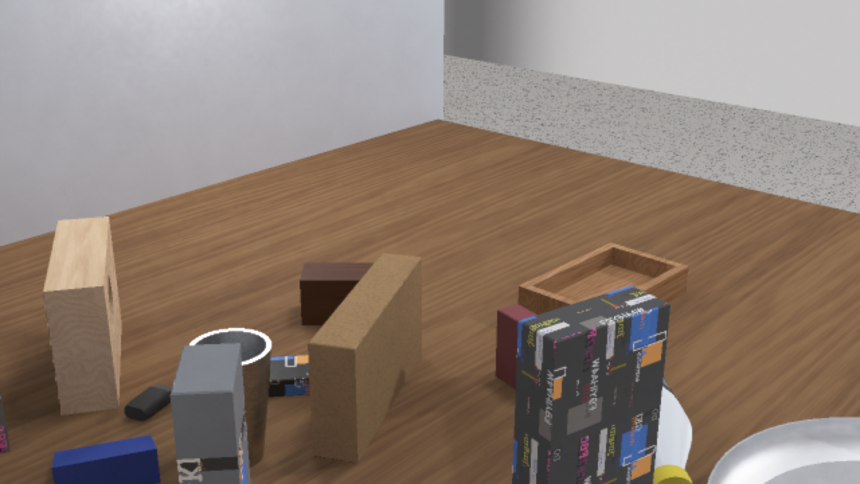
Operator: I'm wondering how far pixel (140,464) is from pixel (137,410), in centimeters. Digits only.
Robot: 8.5
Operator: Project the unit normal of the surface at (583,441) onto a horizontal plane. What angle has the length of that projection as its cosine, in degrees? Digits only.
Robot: 0
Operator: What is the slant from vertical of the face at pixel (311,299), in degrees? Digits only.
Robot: 0
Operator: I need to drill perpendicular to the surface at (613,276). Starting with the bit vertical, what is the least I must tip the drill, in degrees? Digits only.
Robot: 0
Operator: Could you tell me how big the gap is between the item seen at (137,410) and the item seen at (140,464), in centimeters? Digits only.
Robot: 1.7
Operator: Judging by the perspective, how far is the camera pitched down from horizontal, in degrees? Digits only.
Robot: 22
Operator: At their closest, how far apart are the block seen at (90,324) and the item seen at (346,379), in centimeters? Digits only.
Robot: 16.6
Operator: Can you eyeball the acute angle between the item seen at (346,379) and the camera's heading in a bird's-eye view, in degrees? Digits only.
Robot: 15
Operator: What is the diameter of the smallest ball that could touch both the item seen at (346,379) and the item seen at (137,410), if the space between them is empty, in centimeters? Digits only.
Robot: 12.9
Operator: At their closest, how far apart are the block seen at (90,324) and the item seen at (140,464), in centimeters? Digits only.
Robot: 4.7
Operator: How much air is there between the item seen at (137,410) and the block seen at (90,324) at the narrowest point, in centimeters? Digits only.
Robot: 1.2
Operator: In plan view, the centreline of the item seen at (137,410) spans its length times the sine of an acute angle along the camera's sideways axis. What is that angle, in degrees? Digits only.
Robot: 23
